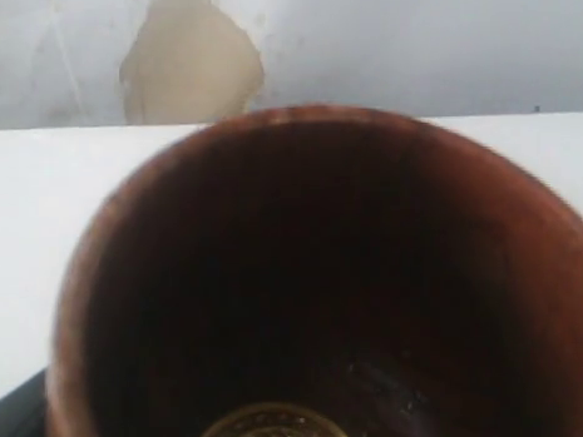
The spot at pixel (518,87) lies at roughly 52 cm from the camera.
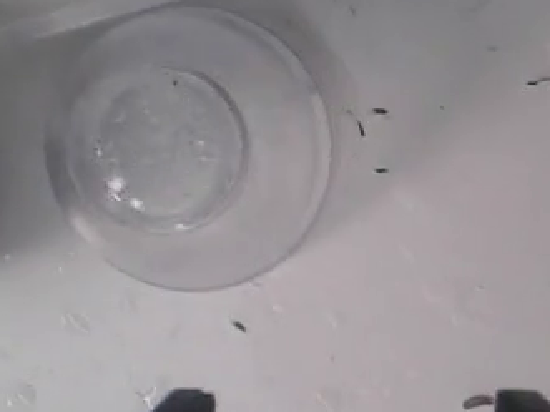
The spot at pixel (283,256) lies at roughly 26 cm from the camera.
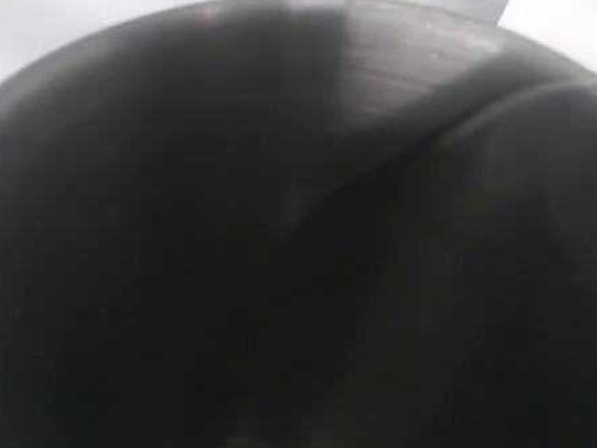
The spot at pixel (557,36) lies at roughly 50 cm from the camera.
